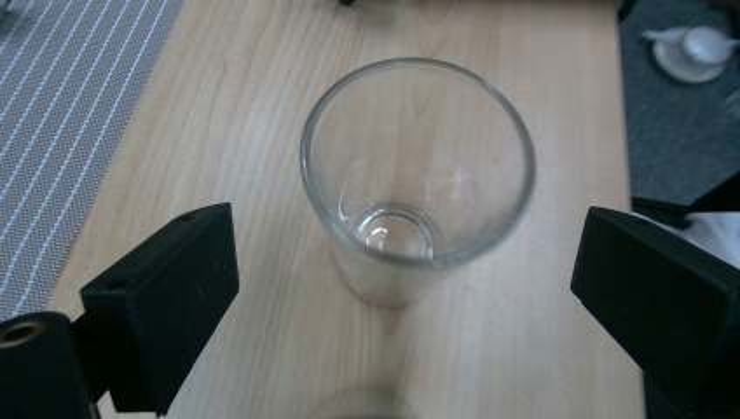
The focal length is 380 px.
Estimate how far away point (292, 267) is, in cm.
20.1
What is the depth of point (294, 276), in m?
0.200
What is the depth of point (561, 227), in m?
0.210
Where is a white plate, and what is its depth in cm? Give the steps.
Position in the image: (674, 63)
Endpoints: (664, 36), (708, 81)
Apparent size = √((708 - 664)² + (81 - 36)²) = 63 px
True size ≈ 16.8 cm
Distance = focal length × true size / apparent size = 380 × 16.8 / 63 = 101.3 cm
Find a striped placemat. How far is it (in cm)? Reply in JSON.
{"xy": [81, 46], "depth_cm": 25.0}
